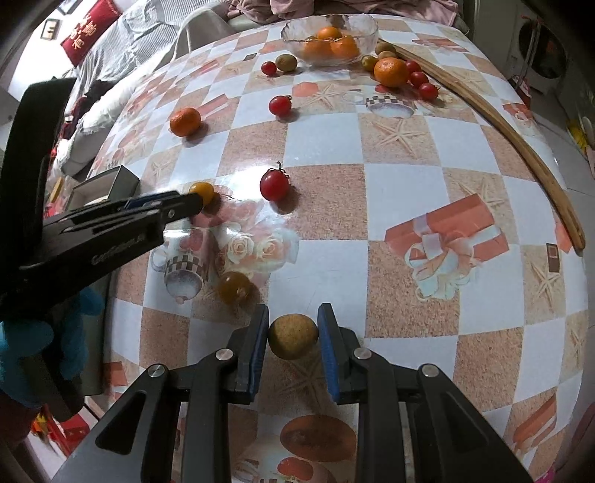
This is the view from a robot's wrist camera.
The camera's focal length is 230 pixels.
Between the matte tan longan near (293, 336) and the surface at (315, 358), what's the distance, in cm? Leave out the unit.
4.2
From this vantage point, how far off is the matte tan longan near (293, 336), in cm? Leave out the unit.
10.8
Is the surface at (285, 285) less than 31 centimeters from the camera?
Yes.
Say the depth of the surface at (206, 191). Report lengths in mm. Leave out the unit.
180
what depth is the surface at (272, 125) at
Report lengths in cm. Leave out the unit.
19.9
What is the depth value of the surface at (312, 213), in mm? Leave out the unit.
163
